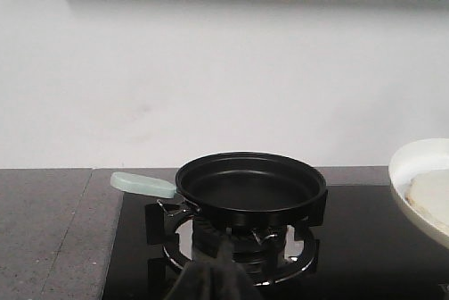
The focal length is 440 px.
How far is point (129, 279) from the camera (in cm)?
45.1
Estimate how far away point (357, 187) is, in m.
0.696
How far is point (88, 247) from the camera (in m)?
0.514
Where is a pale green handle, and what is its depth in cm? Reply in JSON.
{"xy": [142, 185], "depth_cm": 39.8}
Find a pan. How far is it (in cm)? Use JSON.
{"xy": [240, 189], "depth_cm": 53.3}
